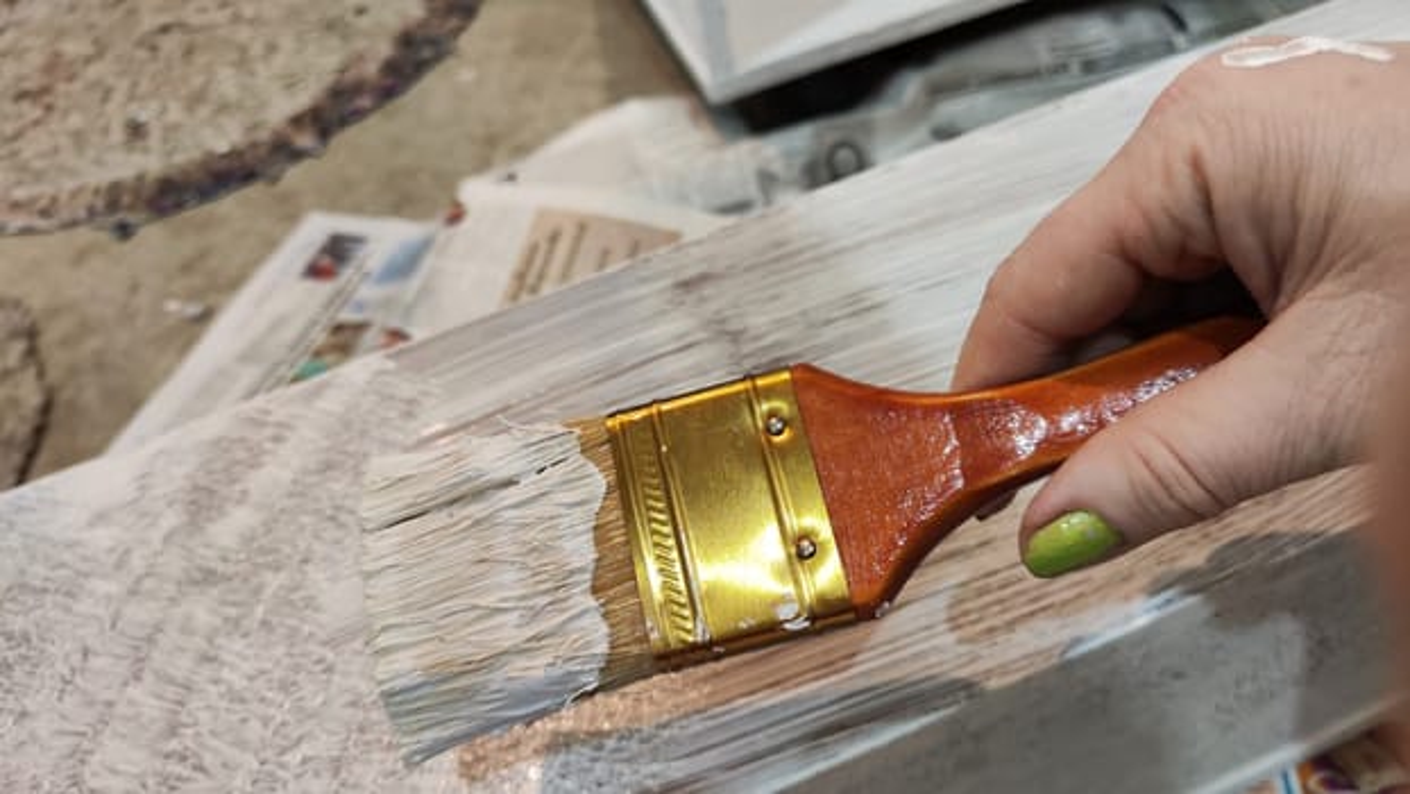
### Tell me how far into the scene point (828, 266) sits, measured from the camera. In cm, please. No need to be exact. Leave out the unit.
42

### Checking: how far is the gold metal ferrule from my camera right now? In cm, please. No need to be exact. Leave out the unit.
32

### In this photo, does the wooden brush handle at (966, 445) lie less than 22 centimeters from the point the shot was taken from?
no

### Give me the depth of the paint brush. In cm, please. No need to be exact. Leave out the unit.
32

### Point (200, 645) — depth? In cm, please. No need to be exact. Leave out the unit.
38

### How far are the wooden brush handle at (966, 445) and the paint brush at (697, 522) from each other? In cm, please. No need to be exact. Leave out the unit.
6

### What's the distance from my viewpoint to point (3, 581)? In cm, please. No need to be exact. Leave out the unit.
39

